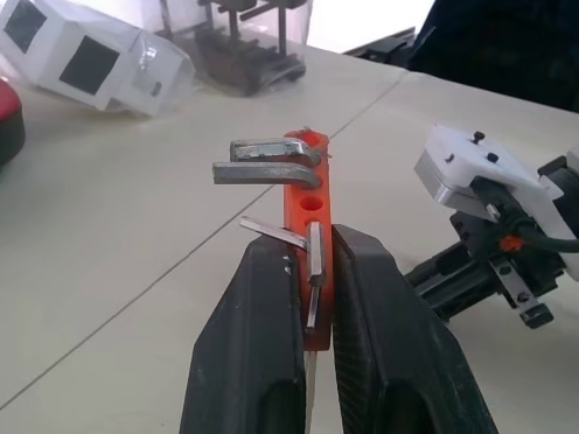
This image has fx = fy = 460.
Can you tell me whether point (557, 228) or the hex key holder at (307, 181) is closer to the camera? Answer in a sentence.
Of point (557, 228) and the hex key holder at (307, 181), the one in front from the camera's view is the hex key holder at (307, 181).
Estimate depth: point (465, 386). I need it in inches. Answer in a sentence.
By my estimate, point (465, 386) is 2.5 in from the camera.
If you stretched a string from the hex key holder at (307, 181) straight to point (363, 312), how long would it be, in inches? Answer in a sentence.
Between the hex key holder at (307, 181) and point (363, 312), the distance is 1.3 in.
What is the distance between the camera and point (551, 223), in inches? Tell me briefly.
From the lens, point (551, 223) is about 8.4 in away.
